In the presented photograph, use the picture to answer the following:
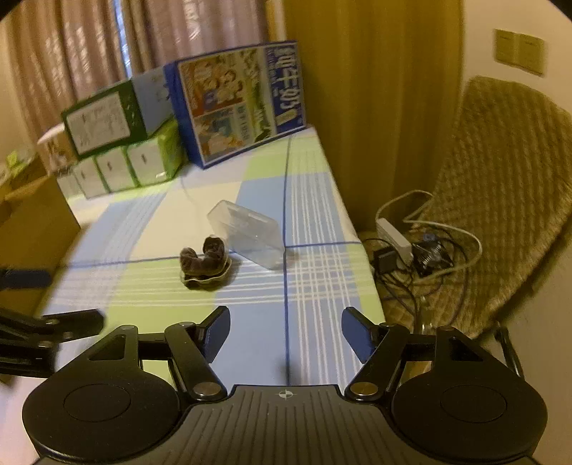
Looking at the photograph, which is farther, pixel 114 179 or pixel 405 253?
pixel 405 253

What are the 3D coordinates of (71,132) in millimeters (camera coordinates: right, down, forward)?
(-454, -245, 390)

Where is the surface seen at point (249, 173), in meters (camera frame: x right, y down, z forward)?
(-0.066, -0.136, 0.474)

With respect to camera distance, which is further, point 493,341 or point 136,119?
point 136,119

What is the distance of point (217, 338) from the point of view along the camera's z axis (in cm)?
10.6

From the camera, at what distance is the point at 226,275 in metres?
0.30

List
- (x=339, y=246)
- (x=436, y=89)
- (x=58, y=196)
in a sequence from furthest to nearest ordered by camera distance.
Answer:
(x=436, y=89), (x=58, y=196), (x=339, y=246)

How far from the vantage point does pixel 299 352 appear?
22.3cm

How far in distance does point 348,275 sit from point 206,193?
0.28 metres

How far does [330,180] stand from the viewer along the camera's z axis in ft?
1.40

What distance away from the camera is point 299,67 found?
50.8 centimetres

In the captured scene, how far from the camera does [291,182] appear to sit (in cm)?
43.4

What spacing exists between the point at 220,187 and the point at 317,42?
0.44 meters

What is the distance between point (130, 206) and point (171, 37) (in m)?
1.24

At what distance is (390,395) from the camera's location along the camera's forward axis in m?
0.06

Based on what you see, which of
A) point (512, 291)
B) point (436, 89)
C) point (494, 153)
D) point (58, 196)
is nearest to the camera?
point (58, 196)

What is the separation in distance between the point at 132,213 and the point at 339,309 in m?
0.40

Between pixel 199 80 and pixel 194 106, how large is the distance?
0.171 feet

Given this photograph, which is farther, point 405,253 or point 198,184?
point 405,253

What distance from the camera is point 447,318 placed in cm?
57.0

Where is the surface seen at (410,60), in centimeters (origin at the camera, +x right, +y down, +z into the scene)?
(33.4, -50.2, 53.0)

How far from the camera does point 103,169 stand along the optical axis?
457mm

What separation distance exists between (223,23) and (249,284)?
146.3 centimetres
